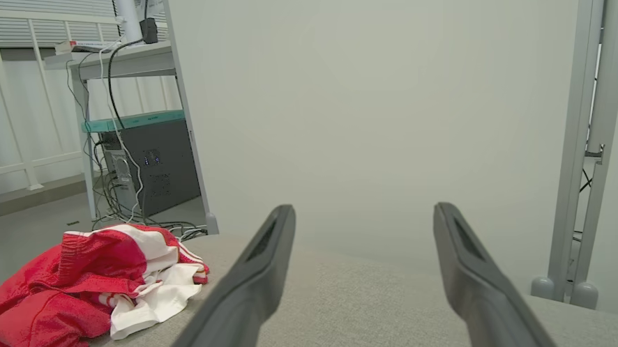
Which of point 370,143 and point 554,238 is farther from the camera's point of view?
point 370,143

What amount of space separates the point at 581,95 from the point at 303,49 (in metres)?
0.543

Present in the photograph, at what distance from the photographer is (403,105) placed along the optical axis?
667 mm

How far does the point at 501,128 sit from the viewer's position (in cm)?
56.9

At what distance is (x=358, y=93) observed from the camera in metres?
0.718

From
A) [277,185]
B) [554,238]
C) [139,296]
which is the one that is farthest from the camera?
[277,185]

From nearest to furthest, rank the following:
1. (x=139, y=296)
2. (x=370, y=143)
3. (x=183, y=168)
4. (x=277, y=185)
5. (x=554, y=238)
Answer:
1. (x=139, y=296)
2. (x=554, y=238)
3. (x=370, y=143)
4. (x=277, y=185)
5. (x=183, y=168)

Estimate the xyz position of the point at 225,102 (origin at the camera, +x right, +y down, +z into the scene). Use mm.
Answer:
(-217, -189, 959)

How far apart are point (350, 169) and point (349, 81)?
193mm

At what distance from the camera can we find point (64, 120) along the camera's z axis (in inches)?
96.25

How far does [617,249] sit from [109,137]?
1977mm

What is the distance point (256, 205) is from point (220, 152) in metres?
0.185

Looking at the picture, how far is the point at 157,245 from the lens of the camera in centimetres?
44.0

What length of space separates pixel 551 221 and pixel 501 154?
150 millimetres

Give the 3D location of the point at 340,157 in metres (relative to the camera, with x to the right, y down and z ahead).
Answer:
(0.071, -0.037, 0.785)

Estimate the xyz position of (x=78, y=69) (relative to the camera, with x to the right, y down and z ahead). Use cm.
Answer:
(-92.3, -42.0, 152.6)

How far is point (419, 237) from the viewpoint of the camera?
71.6 centimetres

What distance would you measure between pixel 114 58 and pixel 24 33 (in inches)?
58.17

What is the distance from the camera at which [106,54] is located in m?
1.298

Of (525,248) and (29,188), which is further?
(29,188)

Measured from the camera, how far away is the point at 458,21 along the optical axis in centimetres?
57.1

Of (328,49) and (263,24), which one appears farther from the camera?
(263,24)

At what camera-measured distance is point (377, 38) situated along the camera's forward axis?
26.21 inches
